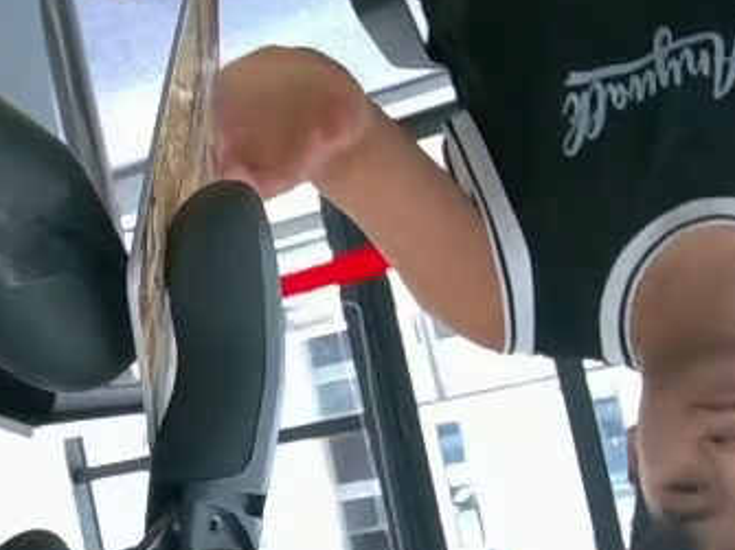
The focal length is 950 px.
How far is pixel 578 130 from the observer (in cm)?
94.2

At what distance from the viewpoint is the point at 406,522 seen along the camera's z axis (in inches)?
144.17

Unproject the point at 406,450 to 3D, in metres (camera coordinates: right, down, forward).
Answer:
(0.143, 0.685, 3.728)

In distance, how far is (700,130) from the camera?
92.4 centimetres

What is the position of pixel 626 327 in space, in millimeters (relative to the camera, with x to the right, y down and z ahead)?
(229, 52, 927)

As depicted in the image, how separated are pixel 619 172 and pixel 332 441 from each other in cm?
317.1

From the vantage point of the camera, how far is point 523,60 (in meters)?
0.97

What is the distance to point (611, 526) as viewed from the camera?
3680 mm

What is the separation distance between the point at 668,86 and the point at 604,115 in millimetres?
56

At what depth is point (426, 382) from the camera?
3890mm

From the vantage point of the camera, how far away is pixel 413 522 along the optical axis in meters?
3.67

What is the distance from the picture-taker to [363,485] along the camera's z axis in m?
3.92

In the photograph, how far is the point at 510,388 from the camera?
3.85 metres

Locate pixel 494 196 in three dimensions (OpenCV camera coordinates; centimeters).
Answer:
(11.4, -7.2, 95.2)
